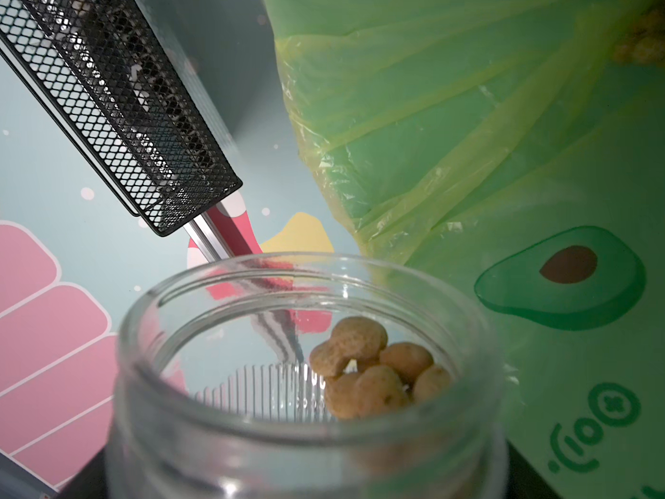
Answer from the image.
Question: Which one is deeper in the image, the spot at pixel 613,263 or the spot at pixel 635,466? Format: JSON
Answer: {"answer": "spot at pixel 613,263"}

Question: In this picture, how far from the camera is the spot at pixel 120,58 in inches? Format: JSON
Answer: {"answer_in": 8.3}

Question: Depth of the spot at pixel 59,309 from the viewer in inches? Format: JSON
Answer: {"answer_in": 17.5}

